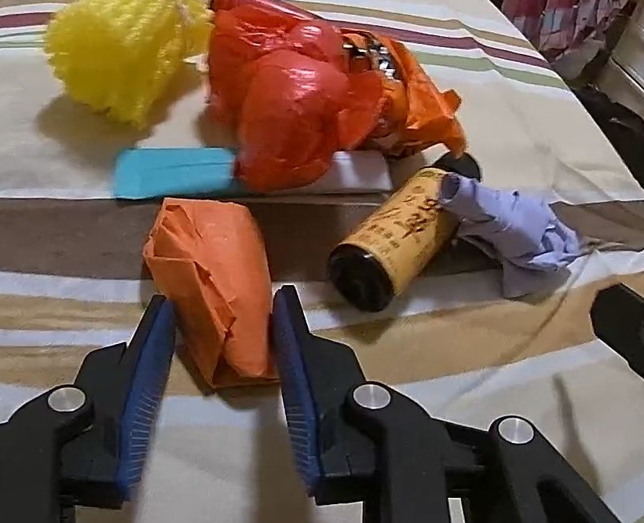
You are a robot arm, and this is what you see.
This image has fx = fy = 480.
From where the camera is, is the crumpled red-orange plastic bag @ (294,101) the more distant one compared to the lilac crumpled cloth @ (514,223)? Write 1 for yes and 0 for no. 0
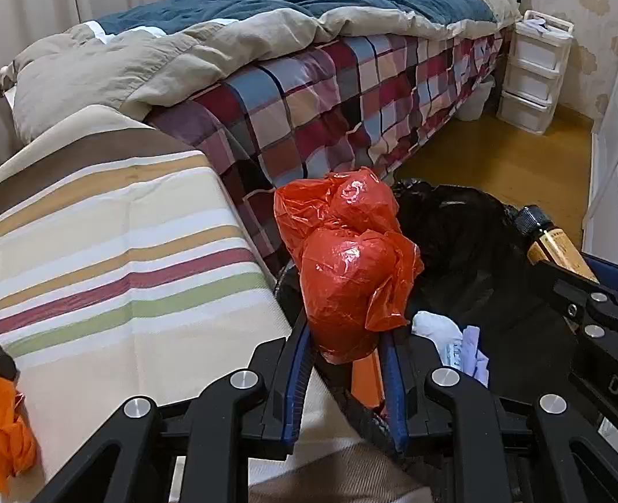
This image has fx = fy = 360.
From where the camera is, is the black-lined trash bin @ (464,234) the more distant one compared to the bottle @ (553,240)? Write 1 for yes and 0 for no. 1
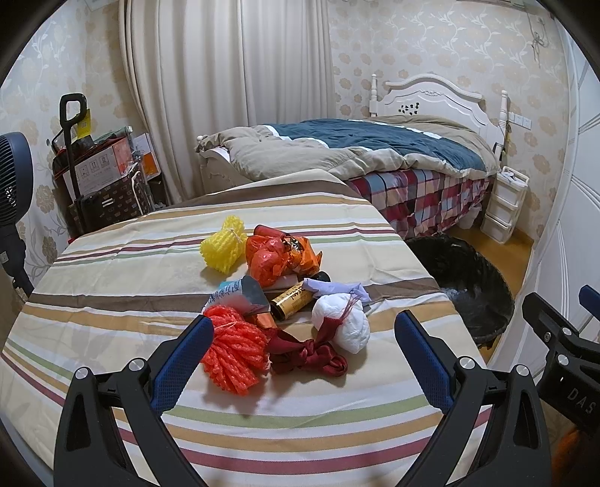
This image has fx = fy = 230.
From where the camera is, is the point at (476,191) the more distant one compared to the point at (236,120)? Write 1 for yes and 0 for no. 0
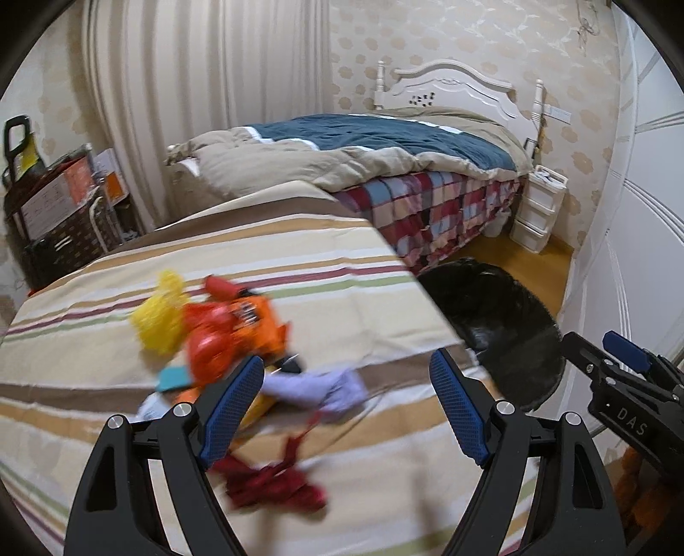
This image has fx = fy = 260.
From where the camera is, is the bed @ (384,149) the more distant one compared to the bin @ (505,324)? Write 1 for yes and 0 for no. 1
